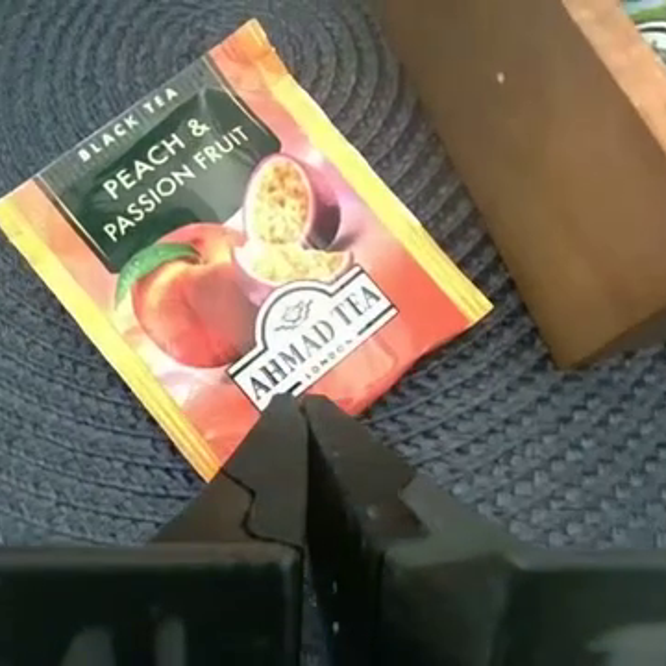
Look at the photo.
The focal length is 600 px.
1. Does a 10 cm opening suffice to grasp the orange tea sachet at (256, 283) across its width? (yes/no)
yes
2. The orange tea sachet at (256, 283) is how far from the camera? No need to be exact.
Roughly 11 cm.
